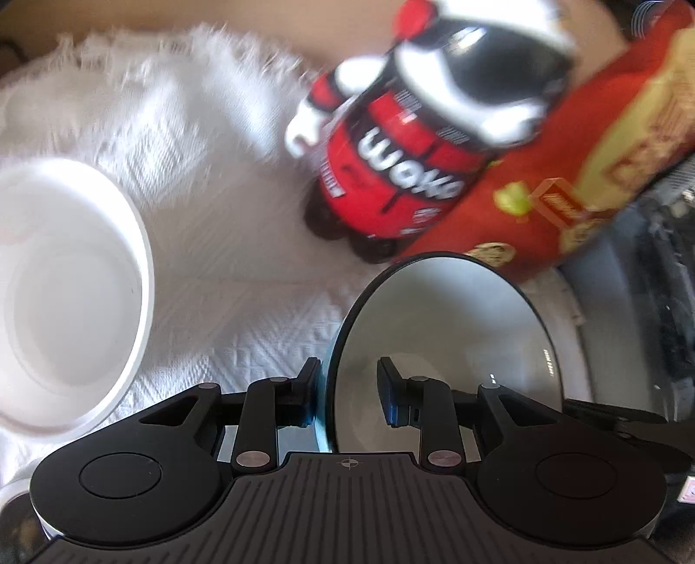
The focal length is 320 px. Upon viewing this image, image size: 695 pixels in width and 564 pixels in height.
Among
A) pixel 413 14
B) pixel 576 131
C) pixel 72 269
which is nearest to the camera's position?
pixel 413 14

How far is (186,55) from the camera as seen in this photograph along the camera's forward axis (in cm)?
16.6

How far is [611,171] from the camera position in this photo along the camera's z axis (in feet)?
0.436

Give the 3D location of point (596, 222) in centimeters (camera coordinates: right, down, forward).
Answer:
(16.9, -4.2, 17.3)

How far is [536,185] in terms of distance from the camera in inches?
6.58

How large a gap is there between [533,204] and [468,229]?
0.053 m

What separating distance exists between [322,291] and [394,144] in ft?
0.421

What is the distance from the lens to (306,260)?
0.255 metres

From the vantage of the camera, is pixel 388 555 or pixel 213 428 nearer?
pixel 388 555

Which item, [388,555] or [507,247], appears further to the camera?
[507,247]

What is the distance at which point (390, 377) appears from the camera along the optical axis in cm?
11.5

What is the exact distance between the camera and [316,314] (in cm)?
24.2

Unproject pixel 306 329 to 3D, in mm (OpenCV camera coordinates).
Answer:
(-31, 33, 234)

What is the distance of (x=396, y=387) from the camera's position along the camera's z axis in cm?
10.6

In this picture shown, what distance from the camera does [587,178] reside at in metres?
0.144

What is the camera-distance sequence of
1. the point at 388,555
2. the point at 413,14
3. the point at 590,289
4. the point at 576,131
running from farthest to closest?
the point at 590,289 → the point at 576,131 → the point at 413,14 → the point at 388,555

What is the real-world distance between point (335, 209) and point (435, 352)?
0.119 metres

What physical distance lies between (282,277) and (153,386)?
0.124 metres

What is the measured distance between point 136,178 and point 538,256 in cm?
30.0

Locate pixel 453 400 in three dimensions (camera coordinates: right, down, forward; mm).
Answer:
(32, 36, 92)

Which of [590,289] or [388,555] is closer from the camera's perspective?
[388,555]

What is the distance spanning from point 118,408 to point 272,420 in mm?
163

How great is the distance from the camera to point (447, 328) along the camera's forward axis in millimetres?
190
